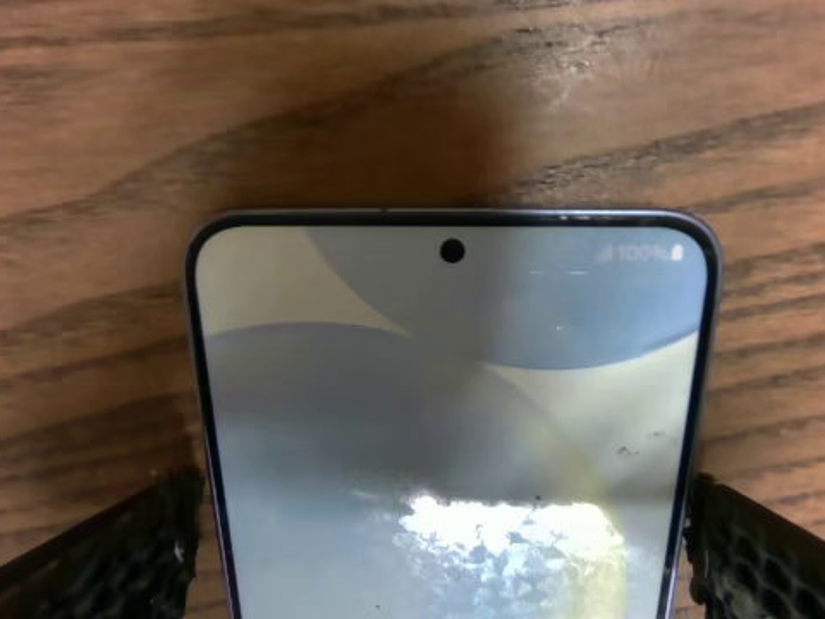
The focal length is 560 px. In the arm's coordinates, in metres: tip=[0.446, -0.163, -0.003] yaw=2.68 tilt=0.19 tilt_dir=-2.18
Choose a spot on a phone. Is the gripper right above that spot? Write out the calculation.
Phone: pixel (452, 353)
Going straight down, the gripper lands at: (442, 508)
Error right in the image ≈ 0.002 m
Error up in the image ≈ 0.028 m
Image right, in the arm's axes = (cos(yaw), sin(yaw)) = (cos(2.68), sin(2.68)) = (-0.895, 0.445)
Image up, in the arm's axes = (-sin(yaw), cos(yaw)) = (-0.445, -0.895)
Move = error right × image right + error up × image up = 0.002 × (-0.895, 0.445) + 0.028 × (-0.445, -0.895) = (-0.014, -0.024) m
New position = tip + move = (0.446, -0.163) + (-0.014, -0.024) = (0.432, -0.187) m
Length of the move = √((-0.014)² + (-0.024)²) = 0.028 m
Lined up (within 0.02 m)? 0.028 ≥ 0.02, so no
